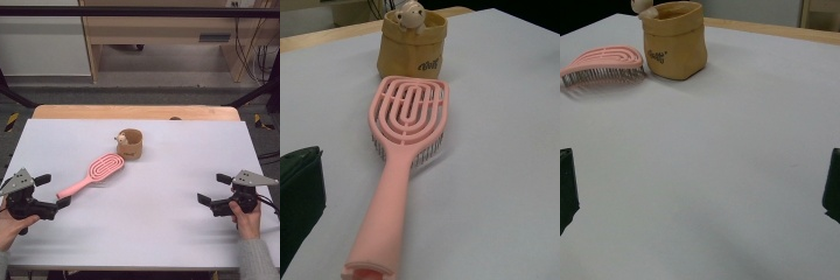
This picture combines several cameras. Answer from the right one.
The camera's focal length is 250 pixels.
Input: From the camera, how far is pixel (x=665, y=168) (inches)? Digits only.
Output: 8.4
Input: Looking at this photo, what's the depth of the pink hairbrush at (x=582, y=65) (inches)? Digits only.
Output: 12.7
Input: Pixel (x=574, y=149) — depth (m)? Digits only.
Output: 0.244
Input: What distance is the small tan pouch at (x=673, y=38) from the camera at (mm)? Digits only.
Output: 289
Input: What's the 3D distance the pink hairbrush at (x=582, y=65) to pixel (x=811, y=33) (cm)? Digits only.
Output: 36.9
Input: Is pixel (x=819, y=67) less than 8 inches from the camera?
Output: No.
